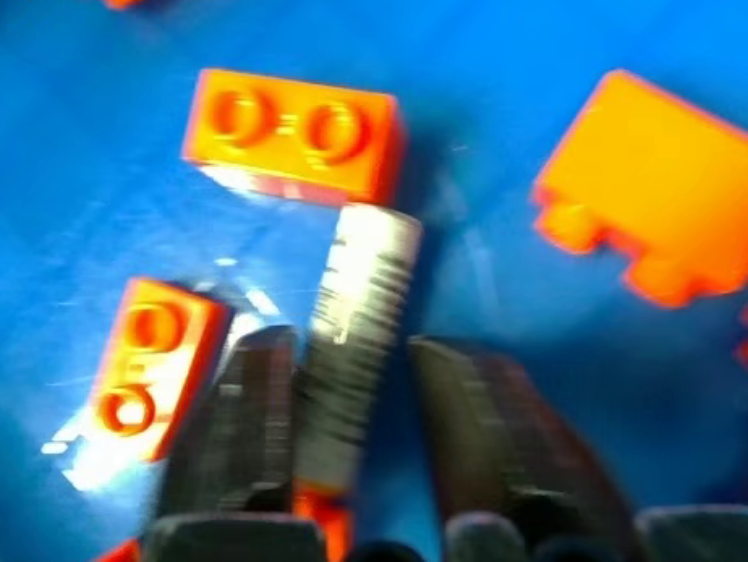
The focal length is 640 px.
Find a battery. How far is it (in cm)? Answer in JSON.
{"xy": [373, 256], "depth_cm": 10.6}
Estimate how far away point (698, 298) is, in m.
0.095
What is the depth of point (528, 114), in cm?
10.3
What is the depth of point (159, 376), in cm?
10.7
